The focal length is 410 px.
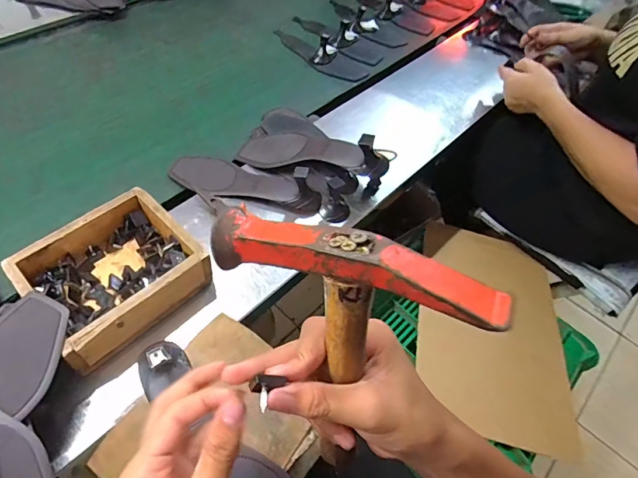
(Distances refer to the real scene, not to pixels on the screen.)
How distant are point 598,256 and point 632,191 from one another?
0.34 metres

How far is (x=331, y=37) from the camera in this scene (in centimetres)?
92.2

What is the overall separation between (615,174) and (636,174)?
0.03 metres

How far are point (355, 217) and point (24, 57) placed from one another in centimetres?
72.3

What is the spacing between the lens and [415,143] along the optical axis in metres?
0.73

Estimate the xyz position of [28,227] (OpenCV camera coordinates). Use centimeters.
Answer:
(-41.2, -1.7, 54.1)

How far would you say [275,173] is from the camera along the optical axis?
2.025 feet

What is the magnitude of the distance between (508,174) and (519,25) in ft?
1.07

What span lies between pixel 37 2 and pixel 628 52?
1164 millimetres

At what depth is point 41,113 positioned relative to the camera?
0.67 metres

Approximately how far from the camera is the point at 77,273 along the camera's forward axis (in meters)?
0.47

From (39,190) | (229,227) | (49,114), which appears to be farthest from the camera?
(49,114)

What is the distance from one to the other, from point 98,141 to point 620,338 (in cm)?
171.6

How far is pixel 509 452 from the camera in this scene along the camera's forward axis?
0.65 meters

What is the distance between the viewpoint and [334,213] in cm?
60.3

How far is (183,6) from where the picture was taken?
93.7cm

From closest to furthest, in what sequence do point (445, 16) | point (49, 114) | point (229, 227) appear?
1. point (229, 227)
2. point (49, 114)
3. point (445, 16)

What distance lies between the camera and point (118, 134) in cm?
68.2

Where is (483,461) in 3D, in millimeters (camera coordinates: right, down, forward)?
(111, 154, 296)

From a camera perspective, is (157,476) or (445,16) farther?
(445,16)

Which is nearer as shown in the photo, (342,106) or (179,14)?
(342,106)

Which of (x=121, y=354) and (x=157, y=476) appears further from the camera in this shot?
(x=121, y=354)

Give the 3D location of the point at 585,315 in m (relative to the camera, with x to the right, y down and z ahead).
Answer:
(0.916, 0.264, 1.527)
